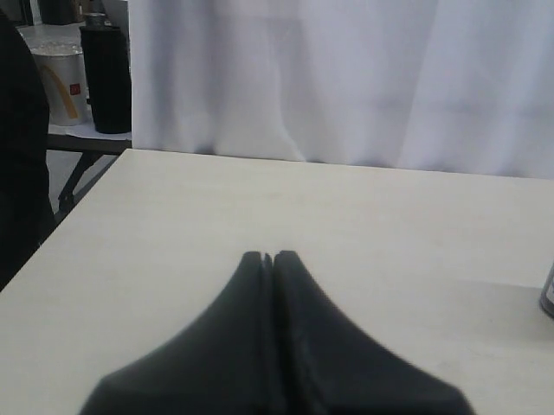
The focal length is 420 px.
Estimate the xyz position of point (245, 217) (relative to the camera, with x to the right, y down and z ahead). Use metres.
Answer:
(-0.038, 0.037, 0.534)

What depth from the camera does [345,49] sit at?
609 mm

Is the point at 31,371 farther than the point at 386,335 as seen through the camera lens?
No

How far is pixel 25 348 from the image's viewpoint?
338 millimetres

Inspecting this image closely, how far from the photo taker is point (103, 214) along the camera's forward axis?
52.0cm

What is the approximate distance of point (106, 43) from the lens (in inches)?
32.79

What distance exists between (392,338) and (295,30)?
424 mm

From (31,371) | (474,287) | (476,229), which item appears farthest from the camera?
(476,229)

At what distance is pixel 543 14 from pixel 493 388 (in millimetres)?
505

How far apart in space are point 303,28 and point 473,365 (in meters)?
0.46

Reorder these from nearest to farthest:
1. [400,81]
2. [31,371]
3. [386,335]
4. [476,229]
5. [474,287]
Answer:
[31,371]
[386,335]
[474,287]
[476,229]
[400,81]

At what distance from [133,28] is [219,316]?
606 millimetres

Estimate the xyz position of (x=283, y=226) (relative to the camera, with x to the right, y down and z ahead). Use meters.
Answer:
(0.010, 0.046, 0.521)

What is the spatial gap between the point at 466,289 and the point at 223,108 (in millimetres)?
417

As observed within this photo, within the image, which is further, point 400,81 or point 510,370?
point 400,81

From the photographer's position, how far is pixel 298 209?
0.56m

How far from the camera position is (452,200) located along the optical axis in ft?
2.00

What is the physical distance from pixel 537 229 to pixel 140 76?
0.58 meters

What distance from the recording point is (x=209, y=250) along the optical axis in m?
0.47

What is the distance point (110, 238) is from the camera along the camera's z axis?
0.48m

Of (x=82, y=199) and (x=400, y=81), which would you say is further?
(x=400, y=81)

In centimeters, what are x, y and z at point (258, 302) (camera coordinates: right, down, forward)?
(-0.3, 2.3, 8.7)

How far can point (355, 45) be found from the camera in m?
0.61
